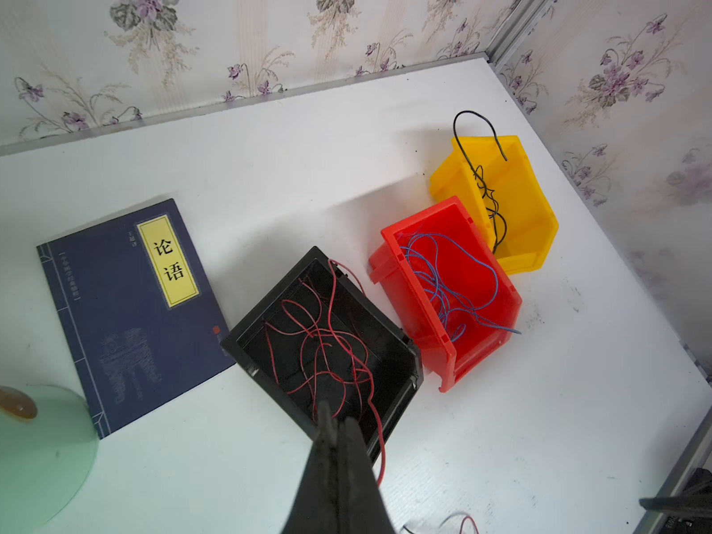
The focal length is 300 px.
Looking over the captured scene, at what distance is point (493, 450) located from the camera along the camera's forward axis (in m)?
0.375

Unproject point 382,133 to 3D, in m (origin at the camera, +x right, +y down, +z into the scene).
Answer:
(0.040, -0.198, 0.474)

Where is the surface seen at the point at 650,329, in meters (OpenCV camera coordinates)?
(0.497, 0.098, 0.535)

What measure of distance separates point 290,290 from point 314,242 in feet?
0.304

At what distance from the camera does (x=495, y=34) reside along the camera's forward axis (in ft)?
2.135

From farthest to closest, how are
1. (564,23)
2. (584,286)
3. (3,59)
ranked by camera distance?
(564,23), (584,286), (3,59)

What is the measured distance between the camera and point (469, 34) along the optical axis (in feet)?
1.967

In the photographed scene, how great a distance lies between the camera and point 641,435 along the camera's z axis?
45.8cm

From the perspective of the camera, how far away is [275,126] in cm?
41.3

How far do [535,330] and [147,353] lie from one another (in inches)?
19.37

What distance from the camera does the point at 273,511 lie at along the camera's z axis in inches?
11.13

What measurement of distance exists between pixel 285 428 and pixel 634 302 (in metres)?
0.609

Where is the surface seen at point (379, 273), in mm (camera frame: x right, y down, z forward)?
(27, 7, 359)

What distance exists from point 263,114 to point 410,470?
45.9 cm

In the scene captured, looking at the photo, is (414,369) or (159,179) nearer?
(414,369)

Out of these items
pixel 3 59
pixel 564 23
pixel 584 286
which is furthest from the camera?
pixel 564 23

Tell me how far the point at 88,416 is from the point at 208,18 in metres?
0.402

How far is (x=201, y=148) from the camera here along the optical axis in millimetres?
368

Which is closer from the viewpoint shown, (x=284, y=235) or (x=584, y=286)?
(x=284, y=235)

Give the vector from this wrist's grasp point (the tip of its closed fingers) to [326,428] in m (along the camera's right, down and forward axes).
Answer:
(-0.004, -0.005, -0.008)

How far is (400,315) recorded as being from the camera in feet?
1.241

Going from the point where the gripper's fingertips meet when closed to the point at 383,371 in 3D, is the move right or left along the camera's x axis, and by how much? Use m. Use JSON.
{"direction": "right", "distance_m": 0.036}

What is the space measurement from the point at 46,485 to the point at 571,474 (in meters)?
0.536

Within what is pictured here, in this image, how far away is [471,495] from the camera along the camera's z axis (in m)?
0.349

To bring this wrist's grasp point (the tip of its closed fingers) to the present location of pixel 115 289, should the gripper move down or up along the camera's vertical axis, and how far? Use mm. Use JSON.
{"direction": "up", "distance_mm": 28}

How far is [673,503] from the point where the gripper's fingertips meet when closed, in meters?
0.220

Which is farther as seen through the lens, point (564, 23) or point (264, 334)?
point (564, 23)
